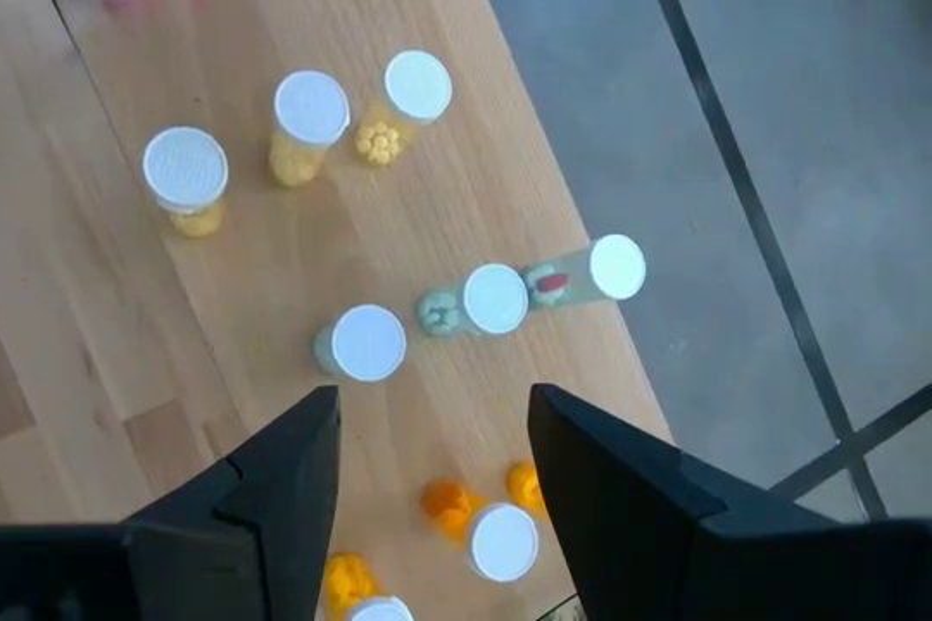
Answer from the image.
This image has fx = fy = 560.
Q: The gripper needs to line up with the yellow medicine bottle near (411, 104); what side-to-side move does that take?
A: left by 3 millimetres
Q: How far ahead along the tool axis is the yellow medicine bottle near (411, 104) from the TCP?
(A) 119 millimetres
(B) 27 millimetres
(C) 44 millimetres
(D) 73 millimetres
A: A
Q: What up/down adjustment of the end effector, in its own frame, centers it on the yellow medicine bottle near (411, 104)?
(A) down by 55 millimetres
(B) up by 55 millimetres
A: B
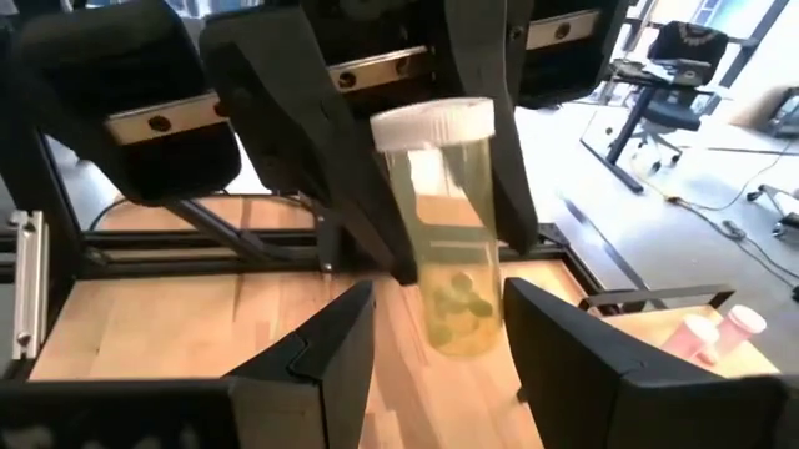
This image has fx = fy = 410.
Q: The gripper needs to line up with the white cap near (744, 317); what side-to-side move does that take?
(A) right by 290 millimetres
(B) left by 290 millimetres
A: A
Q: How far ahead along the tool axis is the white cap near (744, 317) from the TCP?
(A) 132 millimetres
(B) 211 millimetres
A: B
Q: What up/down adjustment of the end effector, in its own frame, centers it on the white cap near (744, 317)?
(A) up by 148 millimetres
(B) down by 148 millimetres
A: B
